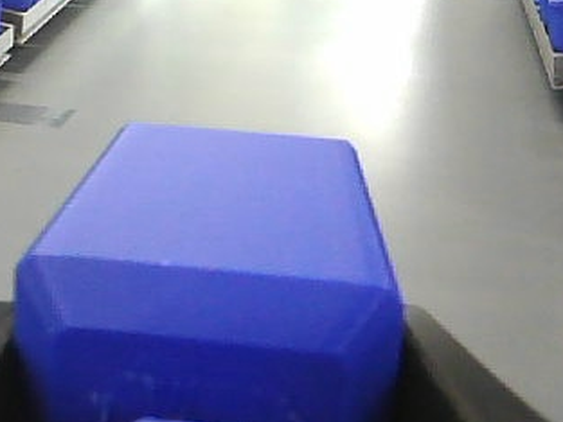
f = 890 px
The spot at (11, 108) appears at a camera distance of 267.7 centimetres.
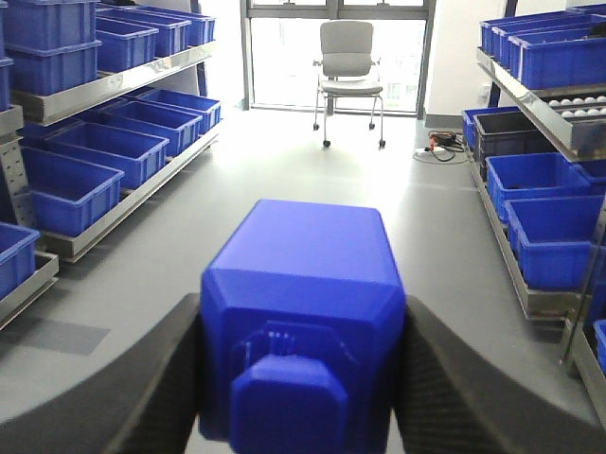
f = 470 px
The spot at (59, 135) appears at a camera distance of 231.0 centimetres.
